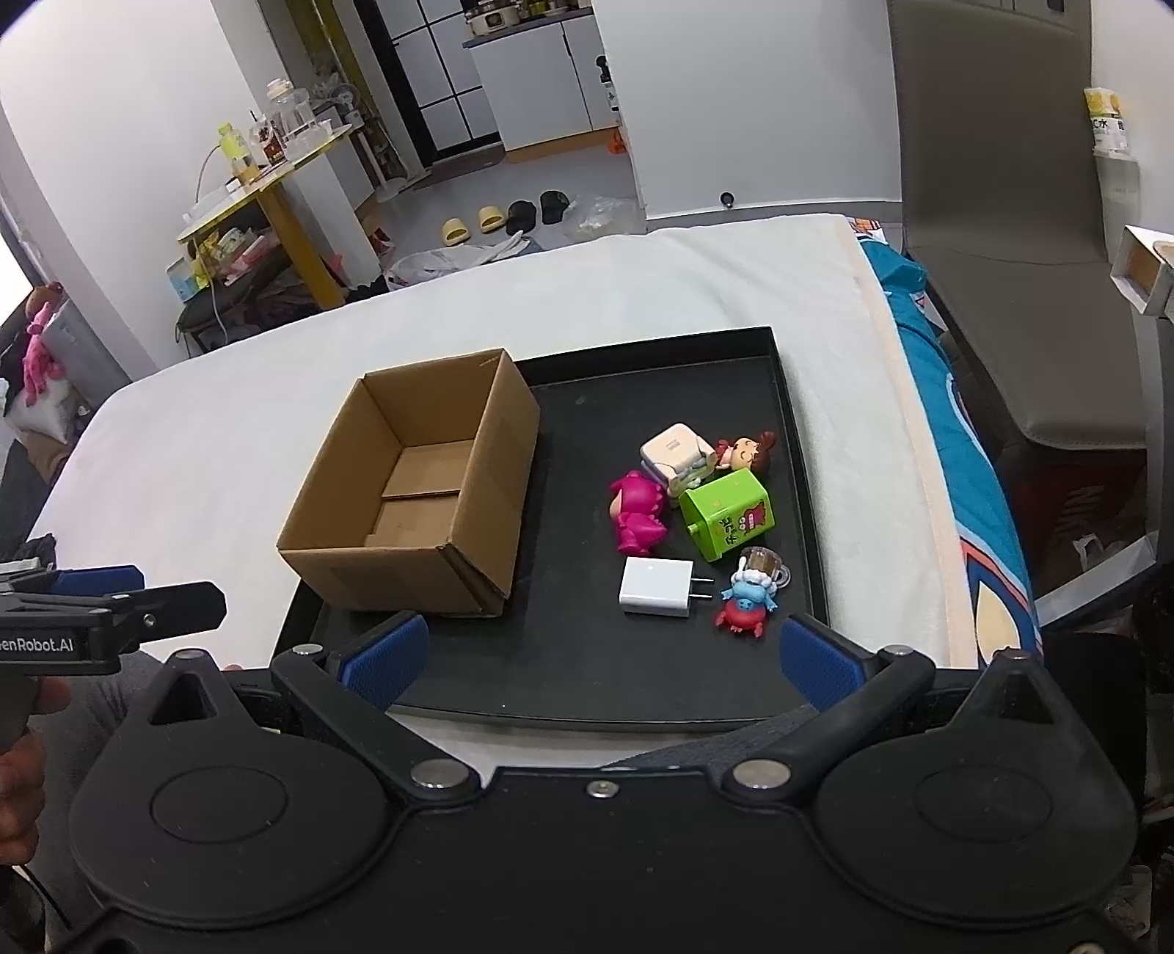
### Along a one-metre shelf, which could you line up more of, end to end: the cardboard box at pixel column 405, row 514 or the red toy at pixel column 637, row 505?
The red toy.

### If you rescaled a life-size picture of the red toy to the real size of the cardboard box at pixel column 405, row 514, would it get smaller?
No.

